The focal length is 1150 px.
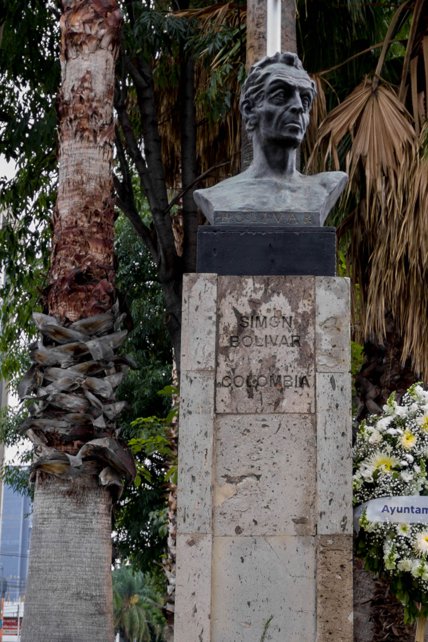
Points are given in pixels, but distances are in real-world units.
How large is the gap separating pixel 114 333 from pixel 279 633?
2.29 metres

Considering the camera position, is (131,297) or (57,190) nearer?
(57,190)

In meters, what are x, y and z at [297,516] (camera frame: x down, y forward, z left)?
(0.93, 5.49, -0.40)

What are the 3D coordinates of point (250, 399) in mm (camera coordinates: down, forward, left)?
(383, 5612, -179)

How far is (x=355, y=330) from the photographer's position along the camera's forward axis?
9251mm

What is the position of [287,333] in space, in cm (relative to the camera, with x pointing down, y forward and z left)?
(6, 567, -36)

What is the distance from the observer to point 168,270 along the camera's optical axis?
436 inches

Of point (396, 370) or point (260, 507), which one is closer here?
point (260, 507)

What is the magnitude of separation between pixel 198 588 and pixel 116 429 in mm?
1541

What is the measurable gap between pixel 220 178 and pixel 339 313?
663cm

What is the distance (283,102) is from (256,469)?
1.92 m

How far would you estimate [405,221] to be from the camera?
27.4 ft

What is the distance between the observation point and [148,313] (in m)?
17.9

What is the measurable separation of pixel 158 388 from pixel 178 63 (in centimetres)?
767

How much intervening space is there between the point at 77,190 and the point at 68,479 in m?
1.85

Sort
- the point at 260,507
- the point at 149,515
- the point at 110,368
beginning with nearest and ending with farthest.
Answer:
1. the point at 260,507
2. the point at 110,368
3. the point at 149,515

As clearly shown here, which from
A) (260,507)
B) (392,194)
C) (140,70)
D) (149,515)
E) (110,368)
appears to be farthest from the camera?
(149,515)

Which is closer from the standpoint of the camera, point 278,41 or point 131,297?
point 278,41

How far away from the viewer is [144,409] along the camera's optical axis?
18.2 metres

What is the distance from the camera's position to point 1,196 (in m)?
13.6

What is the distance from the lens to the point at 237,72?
978 centimetres

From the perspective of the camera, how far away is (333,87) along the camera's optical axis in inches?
411

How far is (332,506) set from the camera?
17.9 ft
